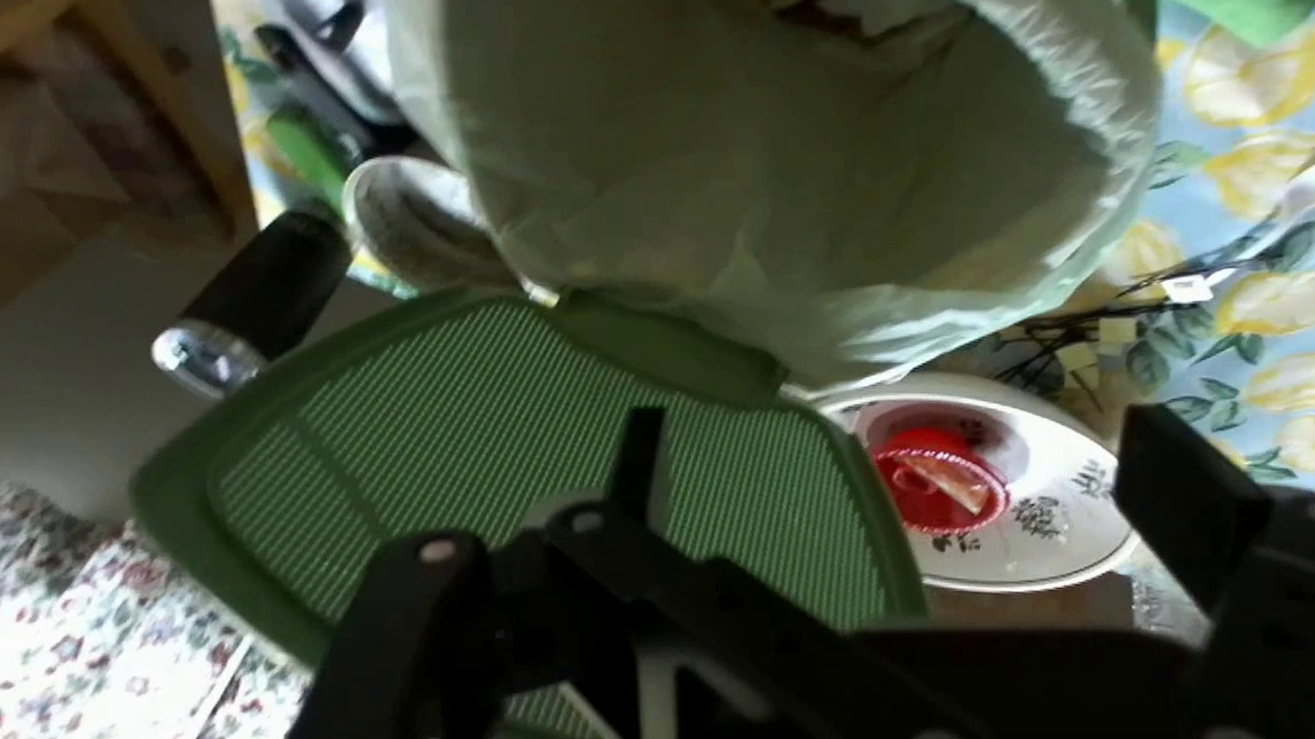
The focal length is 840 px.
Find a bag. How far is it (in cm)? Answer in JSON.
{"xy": [832, 181], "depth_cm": 42.8}
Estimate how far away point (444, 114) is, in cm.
33.7
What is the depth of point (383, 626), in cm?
9.4
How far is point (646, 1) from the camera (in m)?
0.454
